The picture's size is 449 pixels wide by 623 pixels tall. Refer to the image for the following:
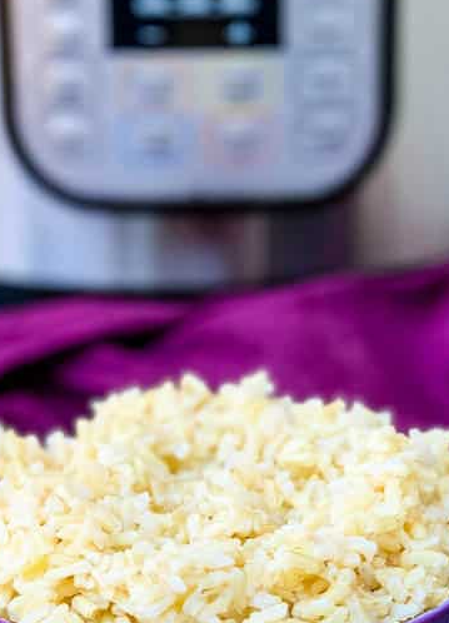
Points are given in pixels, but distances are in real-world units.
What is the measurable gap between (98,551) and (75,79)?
1.30 ft

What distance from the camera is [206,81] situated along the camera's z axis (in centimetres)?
79

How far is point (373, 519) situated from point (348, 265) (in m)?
0.39

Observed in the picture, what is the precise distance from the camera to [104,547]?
45 centimetres

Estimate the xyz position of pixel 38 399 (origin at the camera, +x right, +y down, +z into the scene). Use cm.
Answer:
(-8, 4, 73)

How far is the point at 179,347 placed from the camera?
75cm

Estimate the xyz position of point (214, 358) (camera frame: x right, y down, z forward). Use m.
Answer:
(0.00, 0.02, 0.74)

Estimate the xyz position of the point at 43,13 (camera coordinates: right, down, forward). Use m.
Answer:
(-0.08, -0.14, 0.79)

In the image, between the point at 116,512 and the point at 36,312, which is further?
the point at 36,312

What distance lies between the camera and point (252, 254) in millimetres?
823

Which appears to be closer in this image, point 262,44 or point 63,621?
point 63,621

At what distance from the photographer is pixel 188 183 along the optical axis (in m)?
0.81

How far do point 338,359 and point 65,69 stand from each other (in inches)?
7.8

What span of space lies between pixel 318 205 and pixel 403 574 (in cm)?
39

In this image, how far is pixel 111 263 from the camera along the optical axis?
0.83 metres

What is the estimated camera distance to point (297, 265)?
0.83 metres

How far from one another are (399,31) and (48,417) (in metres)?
0.25

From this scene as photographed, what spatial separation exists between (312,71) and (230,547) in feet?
1.32

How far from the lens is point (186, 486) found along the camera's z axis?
495mm

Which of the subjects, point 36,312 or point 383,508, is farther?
point 36,312

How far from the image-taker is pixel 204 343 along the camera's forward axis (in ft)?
2.45
